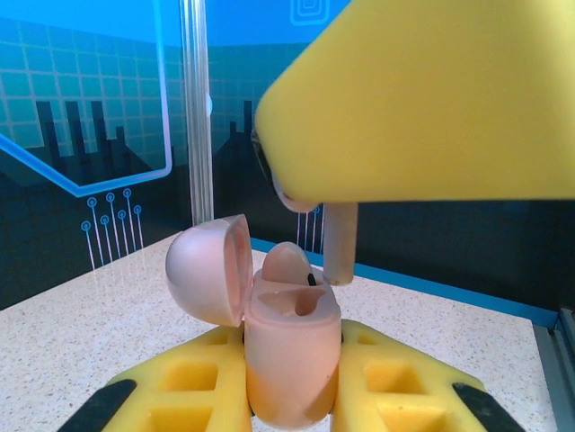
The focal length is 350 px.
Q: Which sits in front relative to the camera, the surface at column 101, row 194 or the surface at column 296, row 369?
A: Should be the surface at column 296, row 369.
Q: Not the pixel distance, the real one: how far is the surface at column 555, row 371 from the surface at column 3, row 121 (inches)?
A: About 32.1 inches, straight-line.
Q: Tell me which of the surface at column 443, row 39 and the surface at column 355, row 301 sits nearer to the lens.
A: The surface at column 443, row 39 is nearer the lens.
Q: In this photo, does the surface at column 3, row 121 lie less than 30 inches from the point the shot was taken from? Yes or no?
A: yes
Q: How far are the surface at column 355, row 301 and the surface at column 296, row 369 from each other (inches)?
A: About 20.6 inches, straight-line.
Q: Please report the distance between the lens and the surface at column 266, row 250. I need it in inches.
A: Approximately 30.7 inches.
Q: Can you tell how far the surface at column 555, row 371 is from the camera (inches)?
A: Approximately 17.6 inches.
